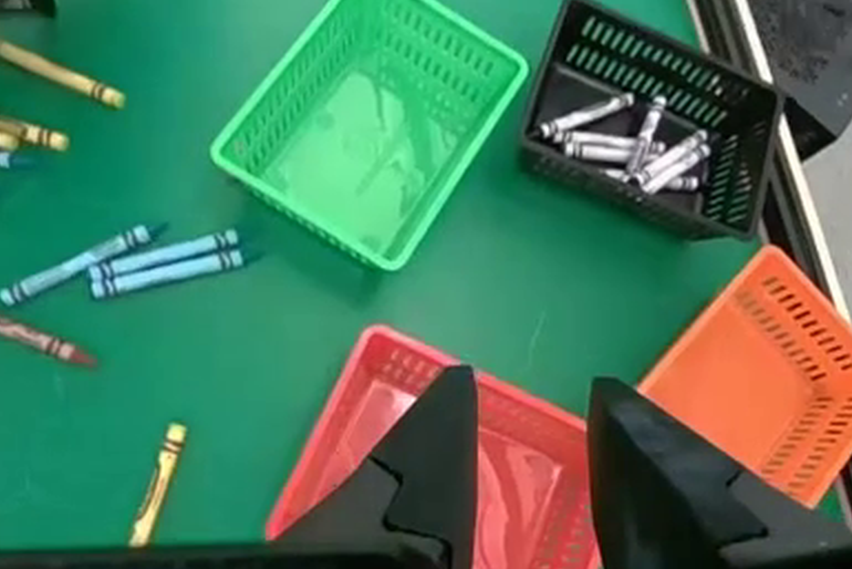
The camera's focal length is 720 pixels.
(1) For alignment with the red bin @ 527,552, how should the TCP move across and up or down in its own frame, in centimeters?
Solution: 2.1 centimeters right / 20.9 centimeters down.
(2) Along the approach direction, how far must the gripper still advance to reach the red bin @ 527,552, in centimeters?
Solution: 20.9 centimeters.
